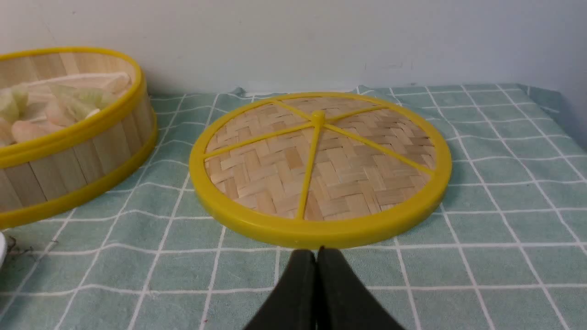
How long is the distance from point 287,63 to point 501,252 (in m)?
0.337

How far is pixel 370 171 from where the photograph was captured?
14.31 inches

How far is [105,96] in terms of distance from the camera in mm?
434

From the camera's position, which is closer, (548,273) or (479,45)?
(548,273)

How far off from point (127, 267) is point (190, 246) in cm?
4.8

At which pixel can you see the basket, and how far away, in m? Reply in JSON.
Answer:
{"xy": [69, 156], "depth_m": 0.352}

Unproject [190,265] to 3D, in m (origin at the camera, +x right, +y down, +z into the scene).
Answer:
(-0.077, 0.072, 0.311)

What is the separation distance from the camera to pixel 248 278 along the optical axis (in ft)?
0.984

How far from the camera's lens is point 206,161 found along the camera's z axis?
0.393 meters

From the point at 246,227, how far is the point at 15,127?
0.789 feet

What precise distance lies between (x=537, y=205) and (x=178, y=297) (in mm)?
299

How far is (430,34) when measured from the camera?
50.5cm

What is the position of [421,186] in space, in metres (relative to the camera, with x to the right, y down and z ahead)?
(0.108, 0.015, 0.351)

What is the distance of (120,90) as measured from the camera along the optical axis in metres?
0.443

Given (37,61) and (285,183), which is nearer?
(285,183)

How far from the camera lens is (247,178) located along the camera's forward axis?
0.363 m

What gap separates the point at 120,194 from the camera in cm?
38.4
